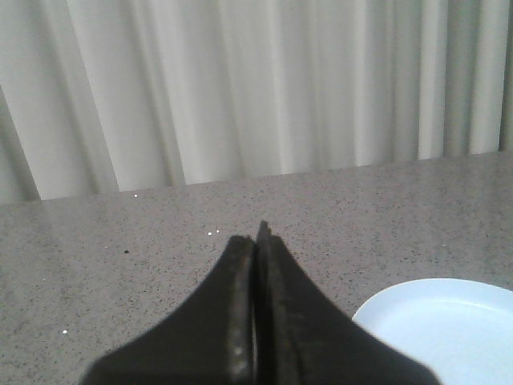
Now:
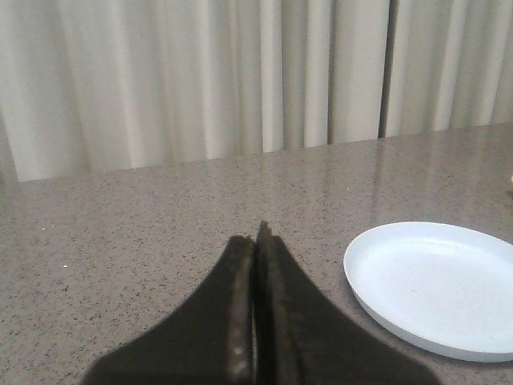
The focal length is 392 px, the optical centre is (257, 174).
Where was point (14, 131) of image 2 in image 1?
[183, 141]
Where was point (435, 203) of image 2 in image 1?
out of view
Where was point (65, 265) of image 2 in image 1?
hidden
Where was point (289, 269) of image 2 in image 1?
on the gripper
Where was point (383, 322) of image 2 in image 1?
out of view
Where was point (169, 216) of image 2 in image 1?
[322, 230]
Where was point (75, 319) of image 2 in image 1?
hidden
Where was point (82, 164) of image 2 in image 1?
[237, 169]
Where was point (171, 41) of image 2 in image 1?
[323, 47]
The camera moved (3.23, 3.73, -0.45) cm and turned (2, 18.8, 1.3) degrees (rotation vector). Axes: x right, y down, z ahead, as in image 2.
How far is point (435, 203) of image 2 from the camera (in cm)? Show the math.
Match in image 1: out of view, so can't triangulate
Depth by eye ~ 53.0 cm
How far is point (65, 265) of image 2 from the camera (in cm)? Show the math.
Match in image 1: hidden, so can't triangulate
Depth by eye ~ 42.5 cm
